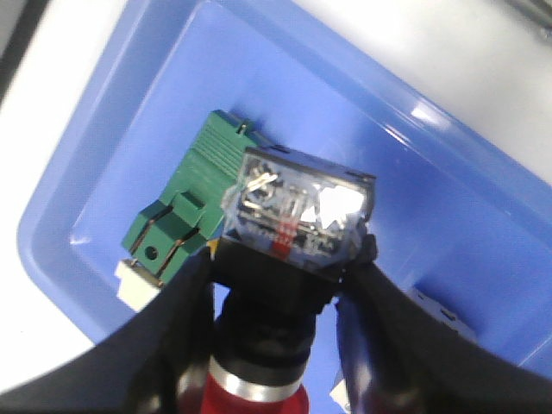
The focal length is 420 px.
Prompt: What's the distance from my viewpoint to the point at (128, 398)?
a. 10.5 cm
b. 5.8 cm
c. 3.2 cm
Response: b.

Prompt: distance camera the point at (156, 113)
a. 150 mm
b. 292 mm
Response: b.

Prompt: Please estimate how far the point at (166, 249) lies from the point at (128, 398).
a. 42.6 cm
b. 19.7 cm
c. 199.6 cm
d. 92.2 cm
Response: b.

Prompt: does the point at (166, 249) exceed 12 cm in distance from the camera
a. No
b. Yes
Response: b.

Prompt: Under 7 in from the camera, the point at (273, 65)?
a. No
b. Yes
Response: a.

